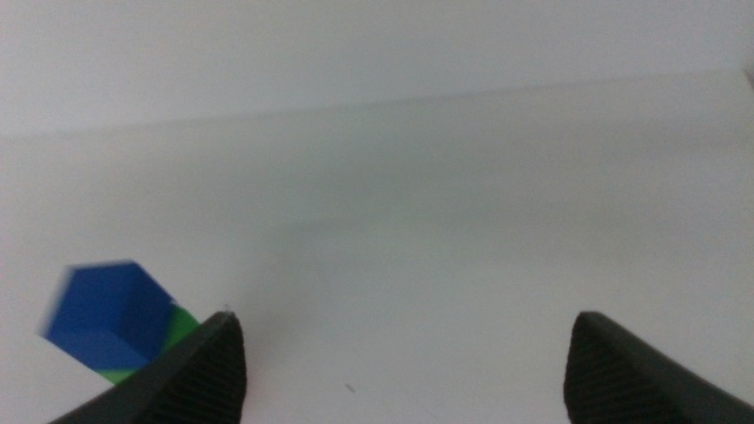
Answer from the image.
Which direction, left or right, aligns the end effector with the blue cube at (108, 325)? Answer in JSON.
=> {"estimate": "left"}
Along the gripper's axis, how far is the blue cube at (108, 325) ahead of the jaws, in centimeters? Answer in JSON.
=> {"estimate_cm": 17}
